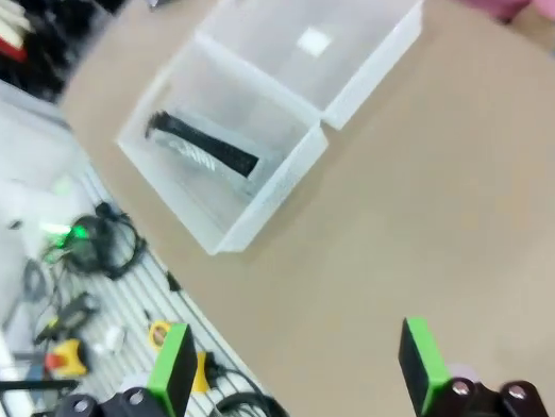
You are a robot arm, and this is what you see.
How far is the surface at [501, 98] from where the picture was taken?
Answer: Somewhere near 16.6 inches.
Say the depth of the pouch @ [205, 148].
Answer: It's about 18.9 inches away.
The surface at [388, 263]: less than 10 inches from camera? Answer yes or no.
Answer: No
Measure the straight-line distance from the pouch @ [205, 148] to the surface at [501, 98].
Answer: Approximately 15.2 inches.
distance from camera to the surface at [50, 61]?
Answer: 86.1 inches.
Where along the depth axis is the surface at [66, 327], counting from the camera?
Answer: That's 31.9 inches.
